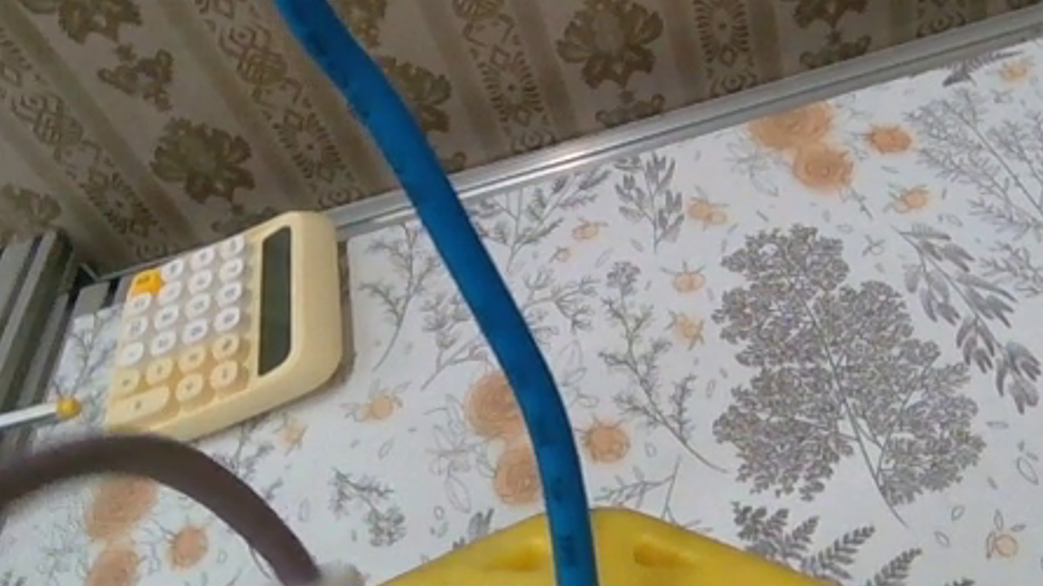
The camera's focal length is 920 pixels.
**Question:** Depth estimate for the calculator at 221,324, please.
**Answer:** It's about 487 mm away.

**Question:** width check, the calculator at 221,324 vs 250 mm: is it wider
(yes/no)
**Answer:** no

